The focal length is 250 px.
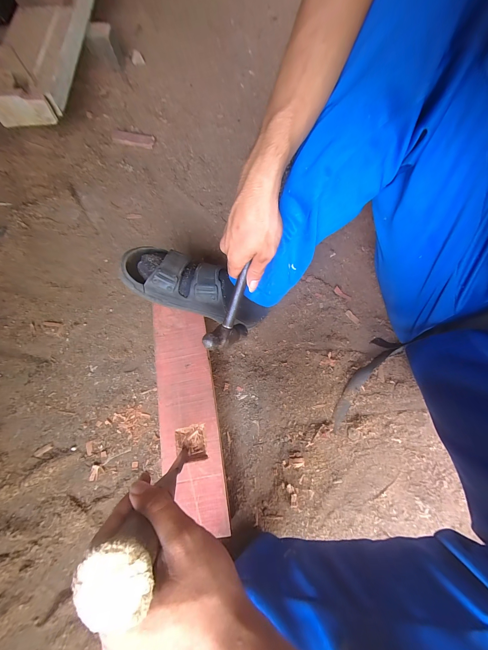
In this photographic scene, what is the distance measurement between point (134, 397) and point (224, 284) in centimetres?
28.2

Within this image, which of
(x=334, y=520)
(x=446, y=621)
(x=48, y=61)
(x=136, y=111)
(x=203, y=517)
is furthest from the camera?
(x=136, y=111)

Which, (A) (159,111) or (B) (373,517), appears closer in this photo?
(B) (373,517)

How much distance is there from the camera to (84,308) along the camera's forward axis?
0.527 m

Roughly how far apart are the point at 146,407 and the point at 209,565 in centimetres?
34.2

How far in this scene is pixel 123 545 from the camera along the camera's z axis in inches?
5.93

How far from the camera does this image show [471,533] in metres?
0.389

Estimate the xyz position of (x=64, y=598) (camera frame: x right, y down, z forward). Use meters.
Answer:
(-0.274, 0.418, 0.379)

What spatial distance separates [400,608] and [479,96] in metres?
0.408

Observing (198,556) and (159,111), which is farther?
(159,111)

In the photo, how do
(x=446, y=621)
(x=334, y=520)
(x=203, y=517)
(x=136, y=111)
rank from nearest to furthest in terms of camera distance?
(x=446, y=621), (x=203, y=517), (x=334, y=520), (x=136, y=111)

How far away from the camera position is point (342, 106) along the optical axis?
244 mm

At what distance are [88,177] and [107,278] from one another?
0.298 m

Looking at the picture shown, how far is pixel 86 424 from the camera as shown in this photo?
1.508 feet

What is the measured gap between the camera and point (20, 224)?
56.9 cm

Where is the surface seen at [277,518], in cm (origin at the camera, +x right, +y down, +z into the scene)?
(5.6, 32.1, 41.1)

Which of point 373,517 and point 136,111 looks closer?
point 373,517

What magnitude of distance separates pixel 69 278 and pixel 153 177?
33.7 centimetres

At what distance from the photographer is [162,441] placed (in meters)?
0.404

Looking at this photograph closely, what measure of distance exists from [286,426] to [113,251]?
532 mm

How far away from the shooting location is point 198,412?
1.368 ft

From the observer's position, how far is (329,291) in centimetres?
54.5

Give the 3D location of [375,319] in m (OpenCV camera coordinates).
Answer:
(0.281, -0.012, 0.529)
